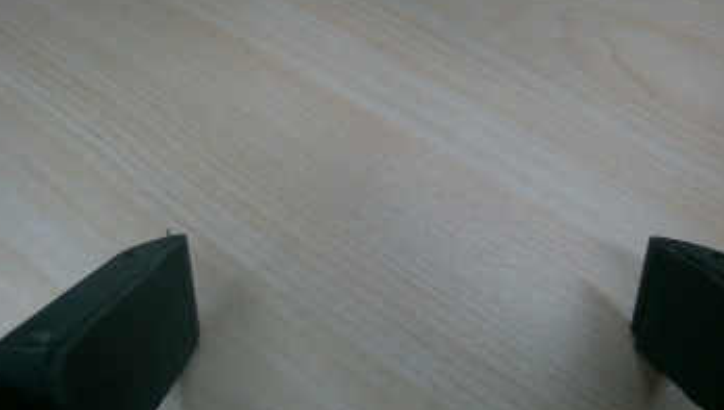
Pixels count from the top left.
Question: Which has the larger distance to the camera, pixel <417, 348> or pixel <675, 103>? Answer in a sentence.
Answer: I think pixel <675, 103>.

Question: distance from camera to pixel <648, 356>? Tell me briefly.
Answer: 9.0 centimeters from the camera.

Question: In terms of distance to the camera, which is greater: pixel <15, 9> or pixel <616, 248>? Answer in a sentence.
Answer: Pixel <15, 9> is further.

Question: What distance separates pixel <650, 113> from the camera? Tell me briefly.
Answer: Estimated at 12.3 centimeters.

